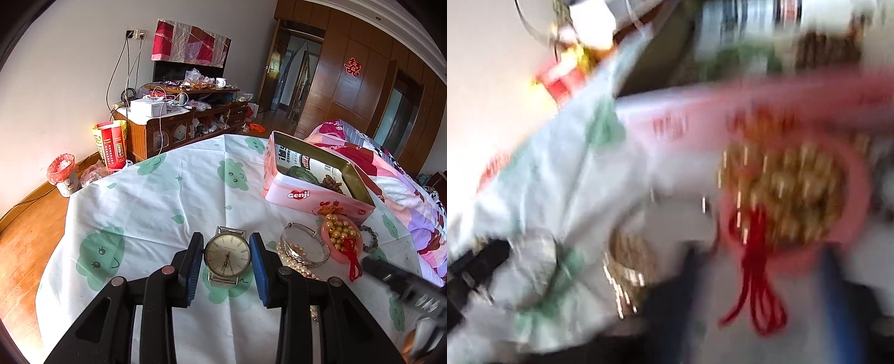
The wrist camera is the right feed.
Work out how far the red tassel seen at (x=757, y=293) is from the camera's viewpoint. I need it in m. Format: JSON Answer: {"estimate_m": 0.153}
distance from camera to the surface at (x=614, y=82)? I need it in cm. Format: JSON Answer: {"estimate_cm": 35.1}
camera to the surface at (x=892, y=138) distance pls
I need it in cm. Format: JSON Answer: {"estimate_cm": 17.4}
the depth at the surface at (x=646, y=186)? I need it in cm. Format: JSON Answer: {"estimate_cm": 25.2}
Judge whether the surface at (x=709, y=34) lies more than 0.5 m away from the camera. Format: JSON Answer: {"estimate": false}
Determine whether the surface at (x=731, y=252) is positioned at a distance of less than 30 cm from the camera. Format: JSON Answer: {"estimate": true}
